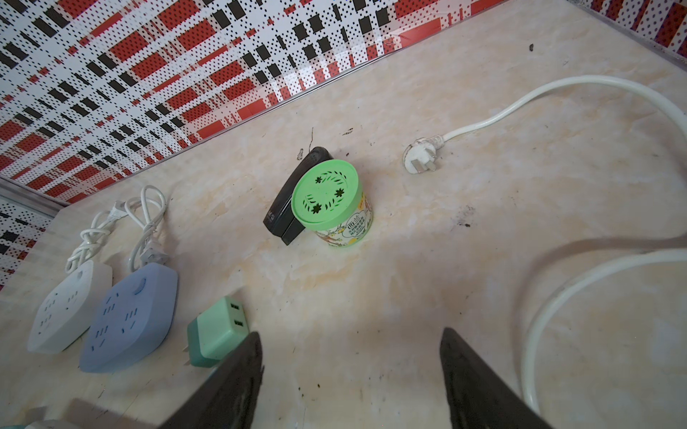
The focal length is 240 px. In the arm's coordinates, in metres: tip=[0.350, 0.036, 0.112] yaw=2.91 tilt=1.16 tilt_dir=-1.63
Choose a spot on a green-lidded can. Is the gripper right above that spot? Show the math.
Green-lidded can: pixel (327, 196)
Going straight down, the gripper lands at: (398, 373)
Error right in the image ≈ -0.035 m
Error up in the image ≈ 0.122 m
Image right, in the arm's axes = (cos(yaw), sin(yaw)) = (cos(2.91), sin(2.91)) = (-0.973, 0.230)
Image up, in the arm's axes = (-sin(yaw), cos(yaw)) = (-0.230, -0.973)
Move = error right * image right + error up * image up = -0.035 * (-0.973, 0.230) + 0.122 * (-0.230, -0.973) = (0.006, -0.127) m
Target = tip + move = (0.350, 0.036) + (0.006, -0.127) = (0.356, -0.091) m
Distance to move = sqrt(0.006^2 + (-0.127)^2) = 0.127 m
Lined up (within 0.02 m)? 0.127 >= 0.02, so no
